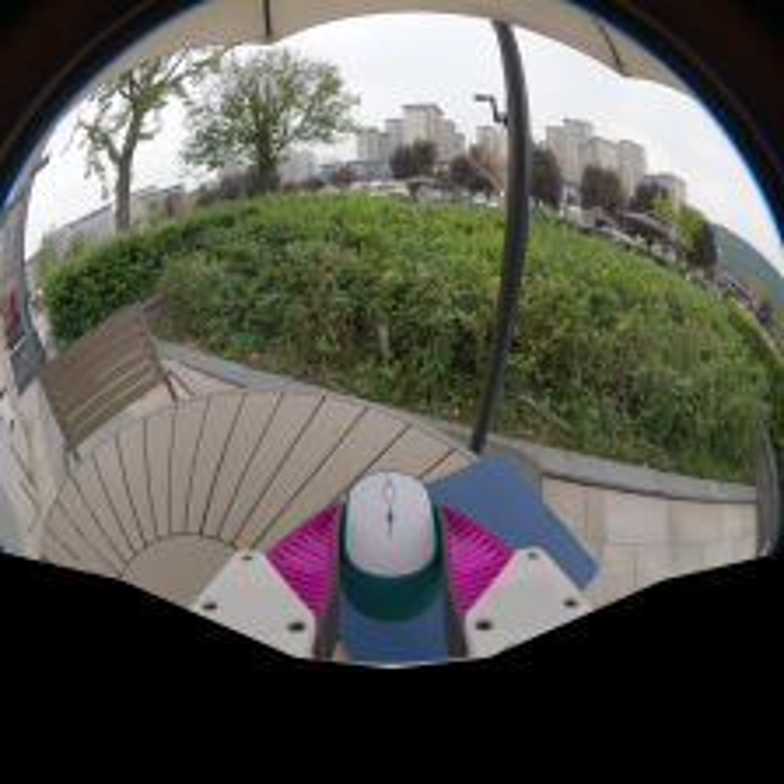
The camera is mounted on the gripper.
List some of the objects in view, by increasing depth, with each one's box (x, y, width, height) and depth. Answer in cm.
- blue mouse pad: [340, 455, 258, 210], 32.3 cm
- black metal pole: [469, 21, 63, 434], 40.5 cm

